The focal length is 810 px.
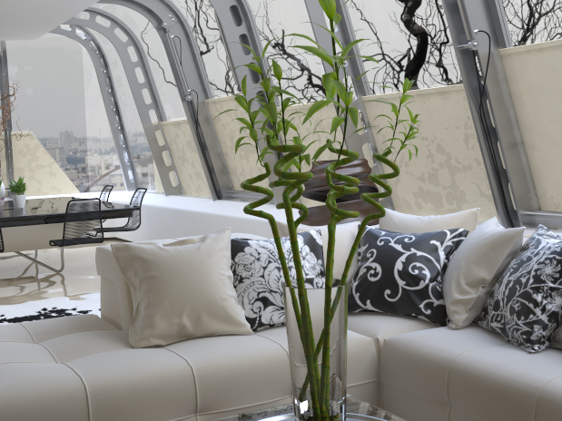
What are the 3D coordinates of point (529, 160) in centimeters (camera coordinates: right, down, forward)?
(165, -34, 549)

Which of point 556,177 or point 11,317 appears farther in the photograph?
point 11,317

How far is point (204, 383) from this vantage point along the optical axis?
3.37 meters

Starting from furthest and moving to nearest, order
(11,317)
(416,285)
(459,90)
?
(11,317), (459,90), (416,285)

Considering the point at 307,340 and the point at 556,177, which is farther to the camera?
the point at 556,177

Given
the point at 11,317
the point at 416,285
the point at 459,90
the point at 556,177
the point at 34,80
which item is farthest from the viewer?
the point at 34,80

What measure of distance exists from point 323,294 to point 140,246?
1691 mm

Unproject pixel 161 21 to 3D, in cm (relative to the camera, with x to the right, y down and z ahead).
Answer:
(-138, -218, 913)

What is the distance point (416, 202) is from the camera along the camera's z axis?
671 cm

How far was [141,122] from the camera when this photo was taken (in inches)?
457

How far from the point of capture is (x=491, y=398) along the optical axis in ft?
10.5

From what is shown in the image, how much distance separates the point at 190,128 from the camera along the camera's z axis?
30.8 feet

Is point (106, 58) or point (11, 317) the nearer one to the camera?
point (11, 317)

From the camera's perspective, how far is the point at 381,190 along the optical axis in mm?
7054

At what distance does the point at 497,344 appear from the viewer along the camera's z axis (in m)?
3.55

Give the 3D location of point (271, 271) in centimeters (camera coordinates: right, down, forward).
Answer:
(-5, 30, 397)

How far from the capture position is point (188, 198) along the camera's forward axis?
33.8ft

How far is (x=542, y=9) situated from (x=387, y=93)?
175cm

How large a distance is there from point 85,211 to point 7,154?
176 inches

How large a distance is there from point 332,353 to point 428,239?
1847 mm

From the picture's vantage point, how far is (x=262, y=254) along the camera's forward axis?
4024 mm

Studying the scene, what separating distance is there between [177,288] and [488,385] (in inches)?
55.7

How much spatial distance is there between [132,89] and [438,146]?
552cm
